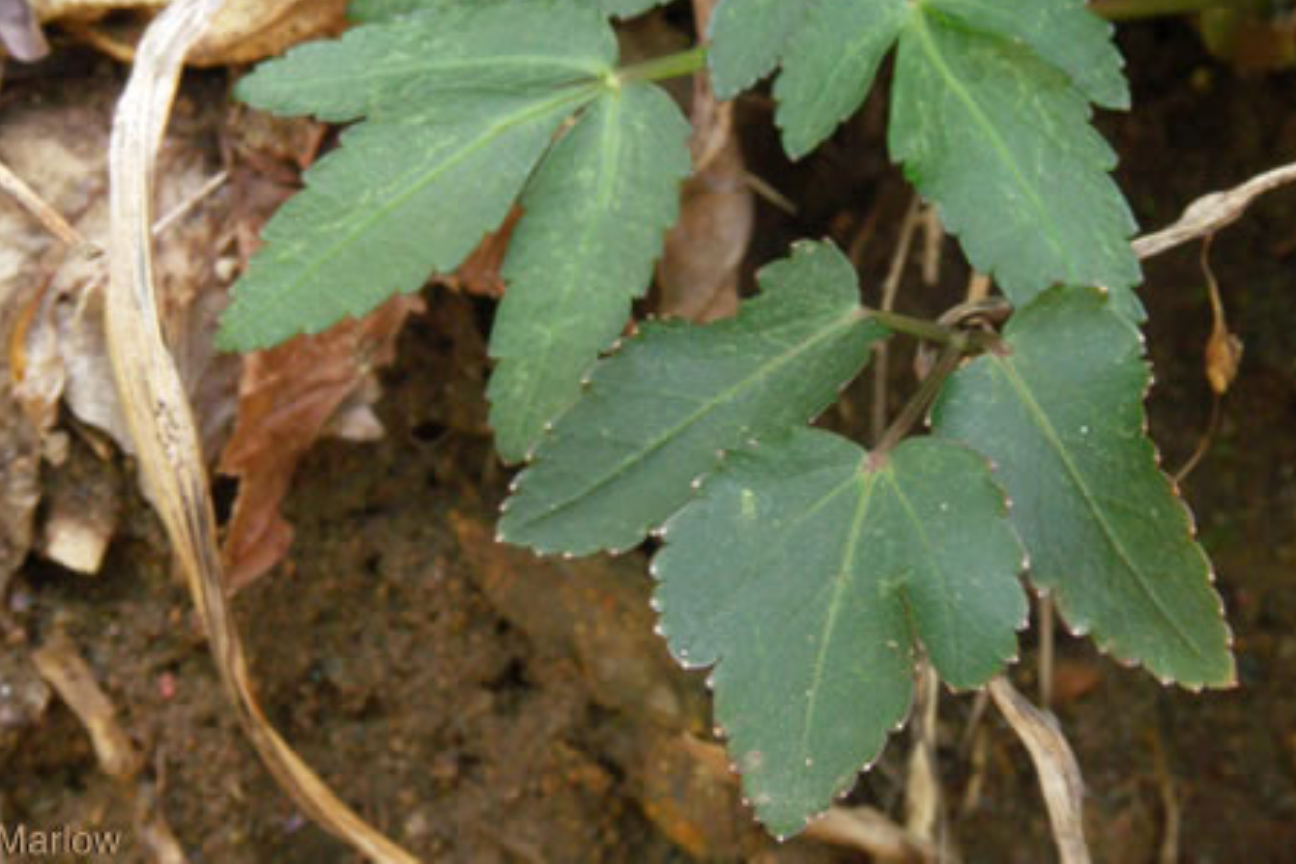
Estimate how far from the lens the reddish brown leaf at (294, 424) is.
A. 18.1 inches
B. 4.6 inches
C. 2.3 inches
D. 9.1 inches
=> D. 9.1 inches
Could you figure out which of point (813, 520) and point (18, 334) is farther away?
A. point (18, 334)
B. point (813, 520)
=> A. point (18, 334)
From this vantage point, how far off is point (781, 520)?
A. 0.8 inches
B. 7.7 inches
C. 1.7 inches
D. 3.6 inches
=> B. 7.7 inches
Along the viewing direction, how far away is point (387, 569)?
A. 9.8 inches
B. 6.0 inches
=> A. 9.8 inches
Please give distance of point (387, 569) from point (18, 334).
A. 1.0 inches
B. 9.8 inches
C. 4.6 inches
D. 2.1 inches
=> D. 2.1 inches
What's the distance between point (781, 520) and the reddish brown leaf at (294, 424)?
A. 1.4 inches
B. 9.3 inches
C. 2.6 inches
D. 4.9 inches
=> C. 2.6 inches
